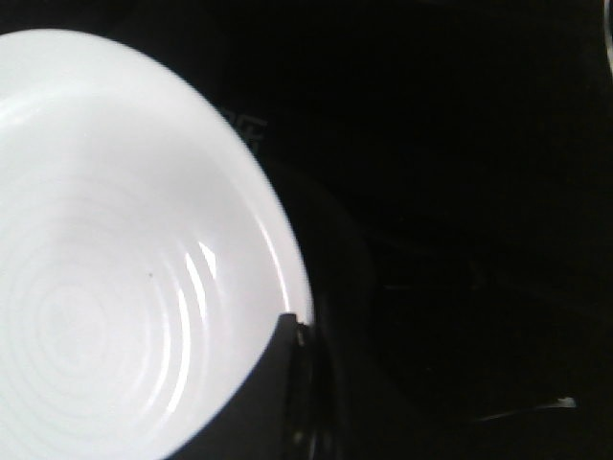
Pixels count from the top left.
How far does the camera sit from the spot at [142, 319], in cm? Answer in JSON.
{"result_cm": 13.2}
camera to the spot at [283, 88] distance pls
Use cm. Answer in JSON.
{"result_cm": 19.6}
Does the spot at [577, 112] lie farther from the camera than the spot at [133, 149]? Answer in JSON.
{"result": true}
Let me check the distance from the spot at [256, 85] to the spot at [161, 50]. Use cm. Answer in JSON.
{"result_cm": 5.0}
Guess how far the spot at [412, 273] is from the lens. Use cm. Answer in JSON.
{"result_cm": 17.5}
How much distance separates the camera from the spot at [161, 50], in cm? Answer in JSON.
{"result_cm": 21.3}
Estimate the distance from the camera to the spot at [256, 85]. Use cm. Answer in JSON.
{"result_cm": 19.9}
